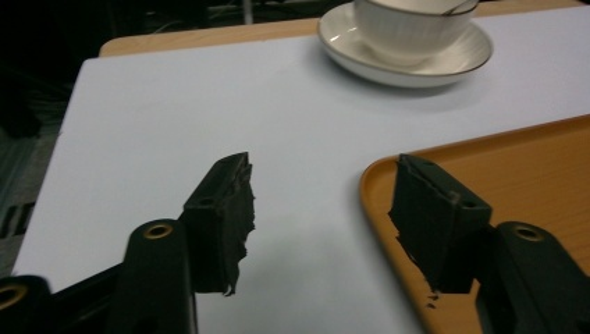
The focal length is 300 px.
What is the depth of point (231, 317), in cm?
15.9
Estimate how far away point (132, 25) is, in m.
1.537
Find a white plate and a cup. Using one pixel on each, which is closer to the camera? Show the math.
White plate: pixel (455, 63), depth ≈ 32.3 cm
Cup: pixel (408, 28), depth ≈ 26.4 cm
Comparison: 26.4 < 32.3
Closer: cup
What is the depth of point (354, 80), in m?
0.315
